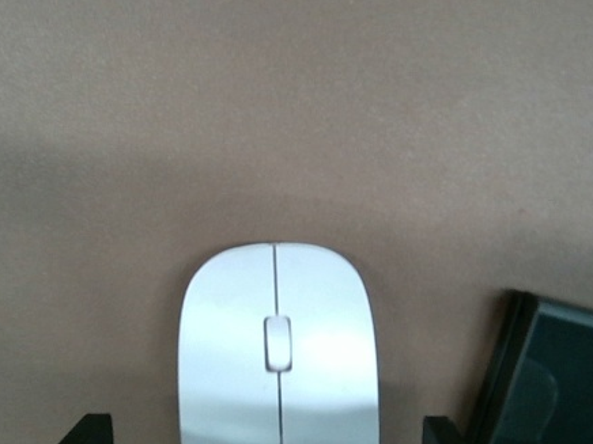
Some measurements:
(1) distance from pixel (333, 391) to the white mouse at pixel (278, 402)?
Solution: about 1.6 cm
(2) Pixel (433, 106) to pixel (453, 295), how far?
Solution: about 5.8 cm
(3) i need the depth for the white mouse at pixel (278, 402)
Solution: about 14.9 cm
(4) Estimate how far from the lens pixel (385, 2) is.
Solution: about 15.6 cm
(5) What is the depth value of pixel (453, 295)?
Solution: about 16.4 cm
(6) please estimate depth for pixel (333, 391)
Solution: about 14.9 cm
(7) Give me the range from the camera to pixel (252, 136).
Solution: about 15.8 cm
